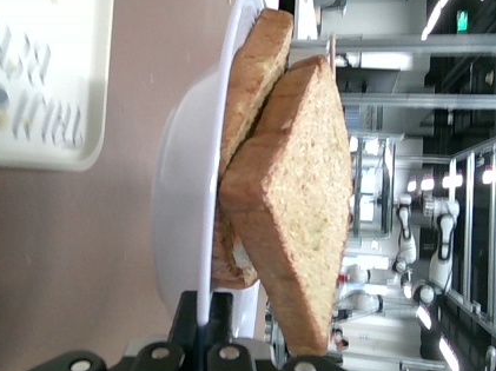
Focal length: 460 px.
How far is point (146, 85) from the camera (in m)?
0.485
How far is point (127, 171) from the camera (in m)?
0.451
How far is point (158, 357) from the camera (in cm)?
11.6
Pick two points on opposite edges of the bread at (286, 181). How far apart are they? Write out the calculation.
Actual span: about 12.5 cm
Opposite edges: (273, 312), (299, 62)
Apparent span = sqrt((299 - 273)^2 + (312 - 62)^2) = 251 px
